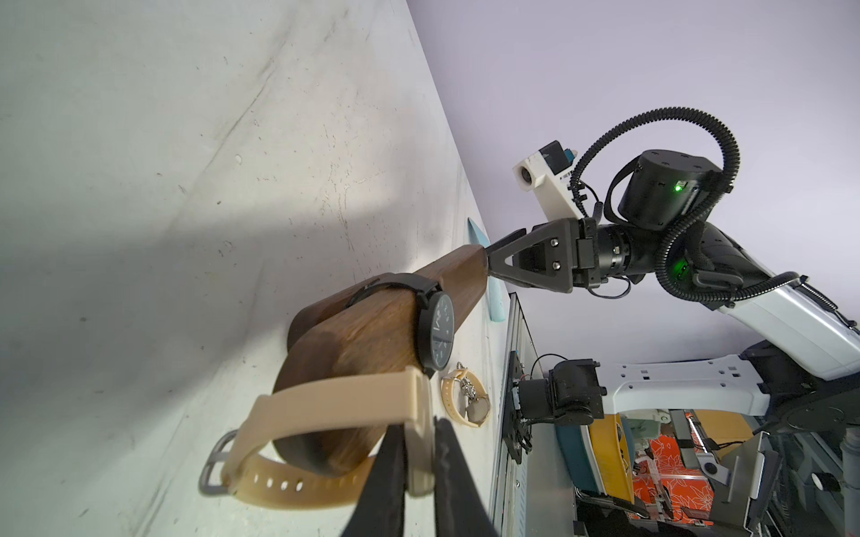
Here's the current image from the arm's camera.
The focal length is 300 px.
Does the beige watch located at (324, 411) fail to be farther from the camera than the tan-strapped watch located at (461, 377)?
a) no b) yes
b
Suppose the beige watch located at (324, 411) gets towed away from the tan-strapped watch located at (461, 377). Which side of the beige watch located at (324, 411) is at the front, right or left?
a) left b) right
a
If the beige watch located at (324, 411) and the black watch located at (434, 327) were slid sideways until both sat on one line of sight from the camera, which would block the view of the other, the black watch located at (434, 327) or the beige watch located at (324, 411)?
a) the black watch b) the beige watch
b
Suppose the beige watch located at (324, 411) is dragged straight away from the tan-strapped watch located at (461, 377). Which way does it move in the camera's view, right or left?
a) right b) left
b
